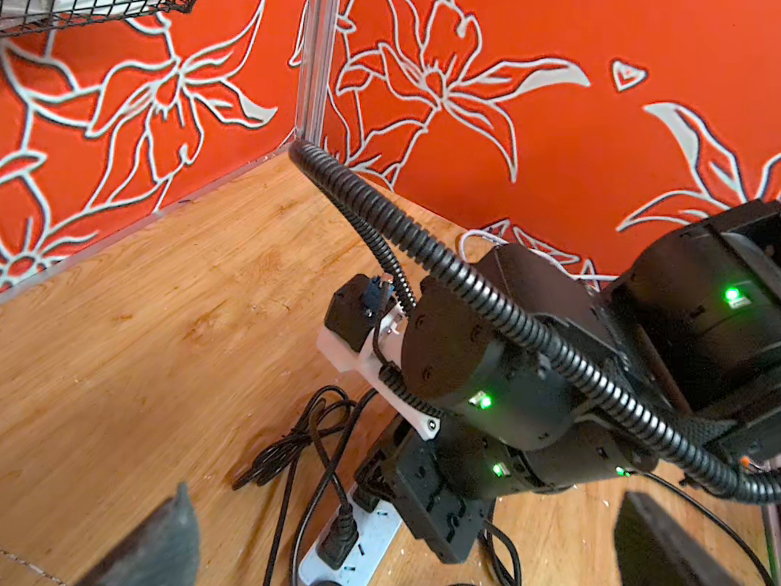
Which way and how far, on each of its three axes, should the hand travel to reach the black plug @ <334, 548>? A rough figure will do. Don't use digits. Left by two inches, down by nine inches and forward by six inches.
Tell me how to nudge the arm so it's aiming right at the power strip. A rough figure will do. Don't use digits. Left by one inch and down by ten inches.
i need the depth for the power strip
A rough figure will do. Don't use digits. Fourteen inches.
